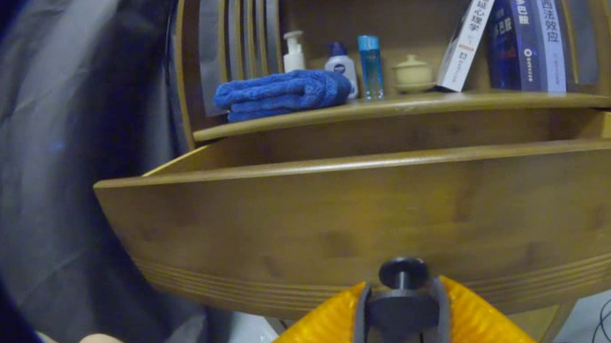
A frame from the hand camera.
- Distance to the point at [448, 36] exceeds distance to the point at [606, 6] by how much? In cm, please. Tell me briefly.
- Around 38.0 cm, I think.
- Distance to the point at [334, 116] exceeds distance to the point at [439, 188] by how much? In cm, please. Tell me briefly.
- Around 17.6 cm, I think.
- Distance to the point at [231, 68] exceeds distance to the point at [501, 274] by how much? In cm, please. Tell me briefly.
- Around 35.9 cm, I think.
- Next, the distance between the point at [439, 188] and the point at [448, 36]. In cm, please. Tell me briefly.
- Straight line: 57.5 cm.
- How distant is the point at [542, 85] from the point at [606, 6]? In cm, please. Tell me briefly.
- Approximately 19.8 cm.
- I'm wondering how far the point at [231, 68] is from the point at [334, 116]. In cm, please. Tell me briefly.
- About 29.2 cm apart.
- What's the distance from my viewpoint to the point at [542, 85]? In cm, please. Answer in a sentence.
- The depth is 31.5 cm.
